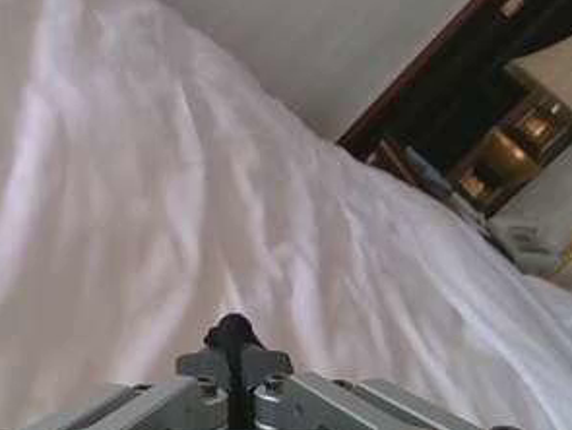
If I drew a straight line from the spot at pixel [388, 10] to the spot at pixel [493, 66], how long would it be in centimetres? The distance from the spot at pixel [388, 10] to the spot at pixel [493, 66] is 56 cm.
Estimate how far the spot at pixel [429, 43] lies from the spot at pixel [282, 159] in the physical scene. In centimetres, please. The segment joining the spot at pixel [282, 159] and the spot at pixel [429, 43] has a length of 275 cm.
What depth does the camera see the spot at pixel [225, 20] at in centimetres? By my estimate, the spot at pixel [225, 20] is 349 cm from the camera.
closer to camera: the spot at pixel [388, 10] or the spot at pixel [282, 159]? The nearer to the camera, of the spot at pixel [388, 10] and the spot at pixel [282, 159], is the spot at pixel [282, 159].
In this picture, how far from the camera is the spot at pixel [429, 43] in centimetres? Seen from the camera, the spot at pixel [429, 43] lies at a depth of 377 cm.
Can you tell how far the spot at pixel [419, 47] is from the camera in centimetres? The distance between the camera and the spot at pixel [419, 47] comes out to 378 cm.
